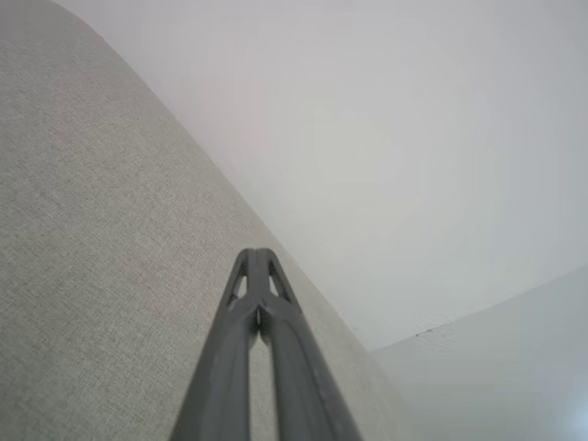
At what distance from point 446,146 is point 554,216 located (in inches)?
10.51

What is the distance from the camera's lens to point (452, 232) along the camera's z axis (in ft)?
2.25

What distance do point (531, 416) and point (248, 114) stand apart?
116.5 centimetres

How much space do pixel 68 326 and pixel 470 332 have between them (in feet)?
2.97

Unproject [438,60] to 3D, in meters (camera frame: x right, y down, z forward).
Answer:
(0.230, -0.257, 0.501)

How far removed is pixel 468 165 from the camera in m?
0.60

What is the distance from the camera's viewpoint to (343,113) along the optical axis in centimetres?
56.8

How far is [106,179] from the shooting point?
0.24 meters

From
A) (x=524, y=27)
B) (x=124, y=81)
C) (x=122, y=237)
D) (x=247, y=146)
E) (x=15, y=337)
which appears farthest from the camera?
(x=247, y=146)

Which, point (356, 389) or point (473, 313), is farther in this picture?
point (473, 313)

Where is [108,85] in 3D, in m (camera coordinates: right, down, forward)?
(-0.214, -0.157, 0.320)

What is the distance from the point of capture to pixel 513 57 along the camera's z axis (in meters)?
0.48

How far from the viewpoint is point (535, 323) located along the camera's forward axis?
78.5cm

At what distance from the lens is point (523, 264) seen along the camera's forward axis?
2.313ft

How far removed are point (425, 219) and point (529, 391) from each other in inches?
25.45

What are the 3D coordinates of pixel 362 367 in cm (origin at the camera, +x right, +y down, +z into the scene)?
(11.3, 24.5, 52.7)

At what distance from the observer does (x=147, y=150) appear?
30.9 centimetres

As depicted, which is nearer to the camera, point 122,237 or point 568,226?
point 122,237

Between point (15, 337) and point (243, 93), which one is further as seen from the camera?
point (243, 93)

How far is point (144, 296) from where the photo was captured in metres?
0.21

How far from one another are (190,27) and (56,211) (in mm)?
469

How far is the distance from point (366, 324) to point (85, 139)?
79.9cm

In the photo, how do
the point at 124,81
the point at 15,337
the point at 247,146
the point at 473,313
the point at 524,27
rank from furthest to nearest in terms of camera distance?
the point at 473,313 > the point at 247,146 > the point at 524,27 > the point at 124,81 > the point at 15,337
